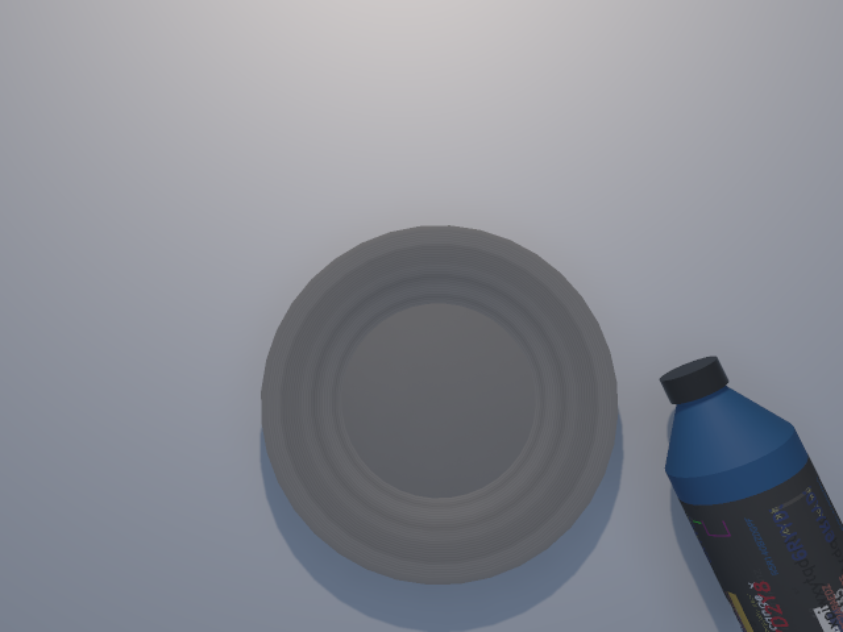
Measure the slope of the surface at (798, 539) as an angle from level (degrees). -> About 1°.
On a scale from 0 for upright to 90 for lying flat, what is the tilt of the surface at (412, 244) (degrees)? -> About 66°.
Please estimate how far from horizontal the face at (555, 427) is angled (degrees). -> About 23°.
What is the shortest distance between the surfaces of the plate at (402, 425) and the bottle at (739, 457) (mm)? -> About 21 mm.
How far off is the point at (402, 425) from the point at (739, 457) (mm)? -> About 167 mm.
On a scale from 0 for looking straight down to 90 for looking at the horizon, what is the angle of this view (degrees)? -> About 4°.
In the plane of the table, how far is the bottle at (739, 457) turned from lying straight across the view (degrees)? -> About 65°.
